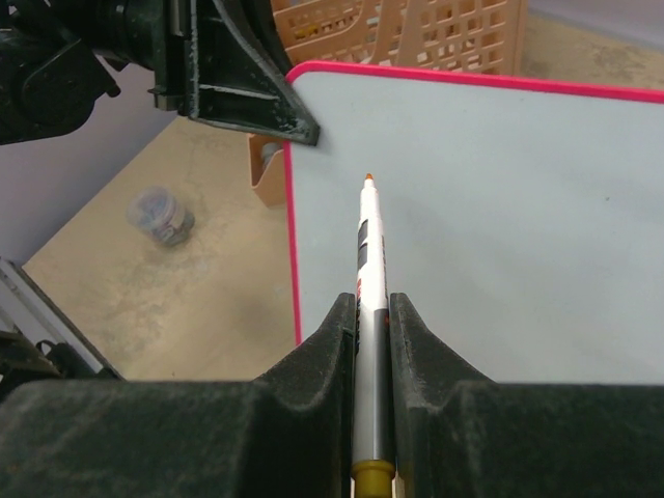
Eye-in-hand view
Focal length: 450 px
**I need to know which is nearer the camera, point <118, 48> or point <236, 283>.**
Point <118, 48>

**Give me the range from the camera to point <443, 55>. Give it in cm. Roughly is fine. Don't use digits.**
Forty-two centimetres

**Please report the distance between the lens and point <299, 149>. Give it in cm. Roughly is fine. Don't use digits.**
Thirty-one centimetres

**For this image, is point <425, 43> less than 20 centimetres away from the camera?**
No

